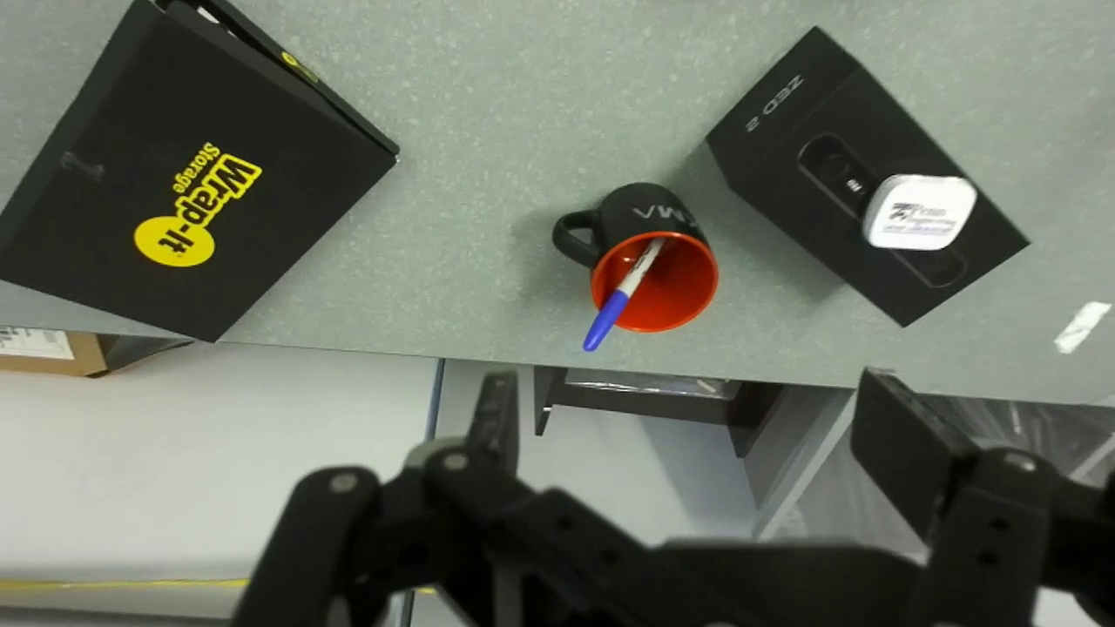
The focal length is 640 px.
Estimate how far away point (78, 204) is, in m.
0.421
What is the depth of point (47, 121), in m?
0.446
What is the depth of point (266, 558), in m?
0.091
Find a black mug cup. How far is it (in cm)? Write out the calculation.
Location: (640, 214)
Opposite edges: (603, 201), (685, 322)
Span in the image = sqrt((685 - 603)^2 + (322 - 201)^2) = 146 px
True span: about 10.8 cm
Depth = focal length * true span / span in the image = 640 * 10.8 / 146 = 47.3 cm
